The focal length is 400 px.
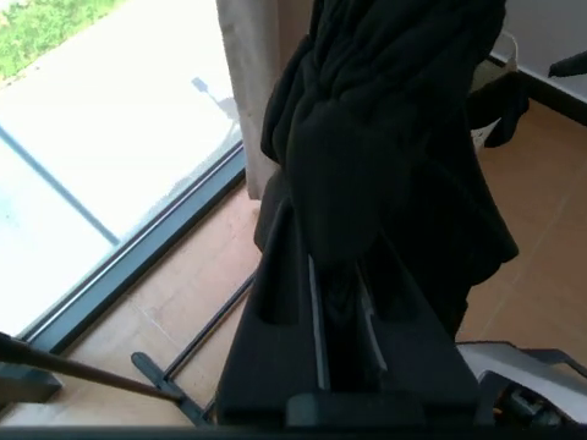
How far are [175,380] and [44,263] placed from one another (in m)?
0.533

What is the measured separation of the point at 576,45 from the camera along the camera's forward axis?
143.4cm

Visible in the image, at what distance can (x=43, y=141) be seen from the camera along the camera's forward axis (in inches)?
38.48

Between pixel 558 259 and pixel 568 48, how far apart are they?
0.793 meters

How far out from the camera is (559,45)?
4.848 ft

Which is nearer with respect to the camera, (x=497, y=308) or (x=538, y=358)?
(x=538, y=358)

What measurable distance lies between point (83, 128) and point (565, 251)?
5.068 ft

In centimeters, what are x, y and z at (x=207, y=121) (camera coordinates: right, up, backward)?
(-31.3, 35.8, -144.5)

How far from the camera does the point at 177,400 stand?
3.687 ft

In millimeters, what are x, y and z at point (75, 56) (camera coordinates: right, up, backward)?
(-508, 381, -921)

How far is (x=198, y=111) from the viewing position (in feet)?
4.534

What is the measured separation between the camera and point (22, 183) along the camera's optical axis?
100.2 centimetres

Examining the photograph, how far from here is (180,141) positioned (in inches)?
54.92

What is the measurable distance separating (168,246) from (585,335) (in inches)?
53.52

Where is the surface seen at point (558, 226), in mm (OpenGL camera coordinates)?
(925, -23, -1381)

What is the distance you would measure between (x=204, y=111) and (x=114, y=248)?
56.9 cm

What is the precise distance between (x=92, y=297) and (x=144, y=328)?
0.198 metres

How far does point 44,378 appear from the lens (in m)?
1.145

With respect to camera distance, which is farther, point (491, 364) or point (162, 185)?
point (162, 185)

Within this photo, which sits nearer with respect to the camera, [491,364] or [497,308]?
[491,364]

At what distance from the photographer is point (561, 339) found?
1.194 m
